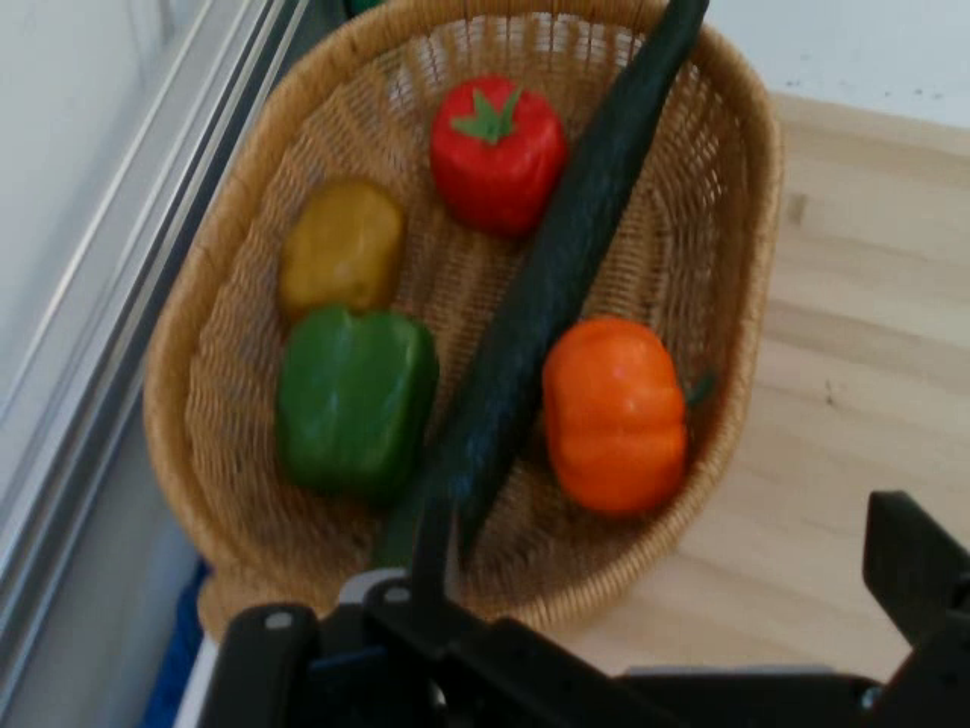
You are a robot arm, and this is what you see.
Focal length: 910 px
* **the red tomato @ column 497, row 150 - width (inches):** 2.7
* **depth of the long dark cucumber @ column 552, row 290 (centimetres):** 42.8
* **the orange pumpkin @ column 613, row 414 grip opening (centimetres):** 6.1
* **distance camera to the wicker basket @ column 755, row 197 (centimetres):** 42.2
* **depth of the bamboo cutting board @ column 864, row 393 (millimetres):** 445
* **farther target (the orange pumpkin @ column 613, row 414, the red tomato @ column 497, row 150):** red tomato
